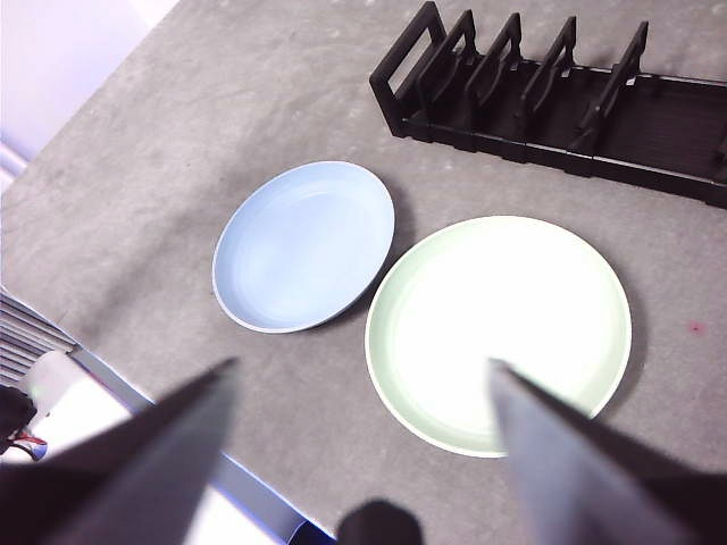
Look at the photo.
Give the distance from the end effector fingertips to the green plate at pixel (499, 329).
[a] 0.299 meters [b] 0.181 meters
[a]
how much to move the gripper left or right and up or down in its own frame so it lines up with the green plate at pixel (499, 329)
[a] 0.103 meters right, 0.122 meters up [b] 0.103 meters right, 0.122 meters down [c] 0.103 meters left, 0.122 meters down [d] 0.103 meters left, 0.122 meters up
[b]
